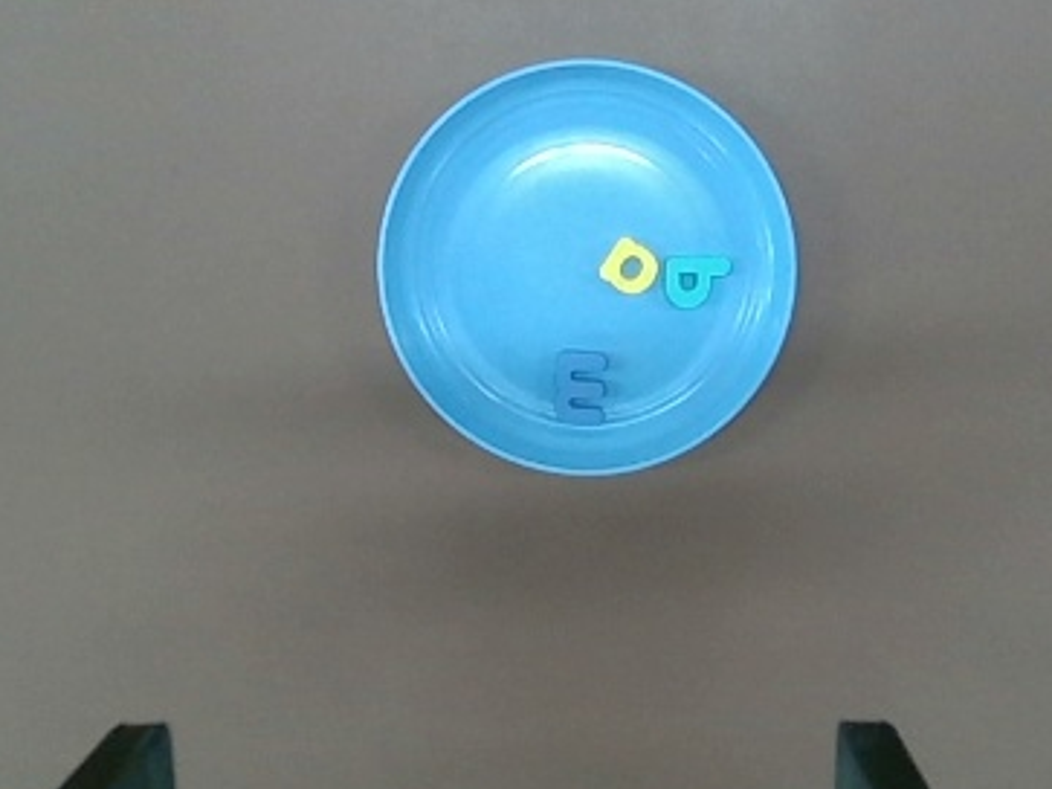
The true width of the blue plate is 0.196 meters.
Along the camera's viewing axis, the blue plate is 0.548 meters out.
